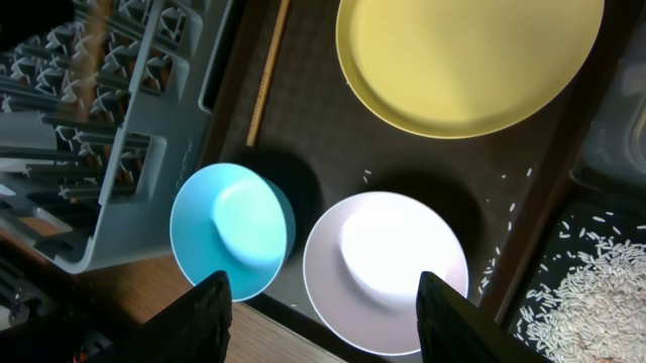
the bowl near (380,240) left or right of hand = Right.
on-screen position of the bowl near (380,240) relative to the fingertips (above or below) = Above.
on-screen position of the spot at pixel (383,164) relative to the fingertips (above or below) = Above.
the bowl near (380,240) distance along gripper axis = 15.6 centimeters.
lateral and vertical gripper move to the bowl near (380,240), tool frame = Right by 4.9 centimeters and down by 8.8 centimeters.
